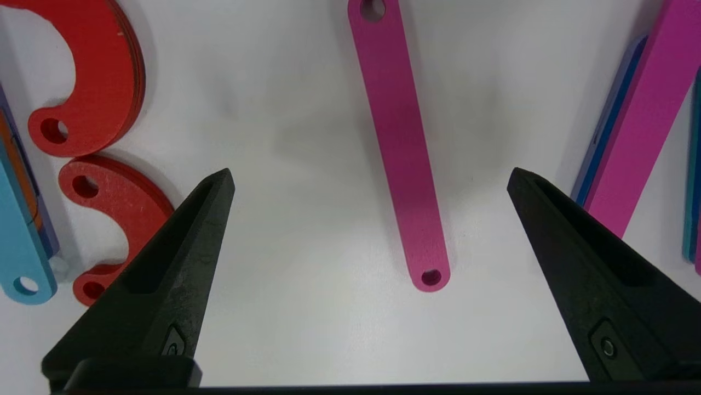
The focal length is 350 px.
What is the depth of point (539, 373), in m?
0.188
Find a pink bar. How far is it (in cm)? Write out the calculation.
Position in the image: (402, 148)
Edge pixels: (379, 148), (425, 139)
Size in the image = √((425 − 379)² + (148 − 139)²) = 47 px
True size ≈ 1.8 cm
Distance from the camera = focal length × true size / size in the image = 350 × 1.8 / 47 = 13.4 cm
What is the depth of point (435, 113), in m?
0.139
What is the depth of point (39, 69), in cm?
12.9
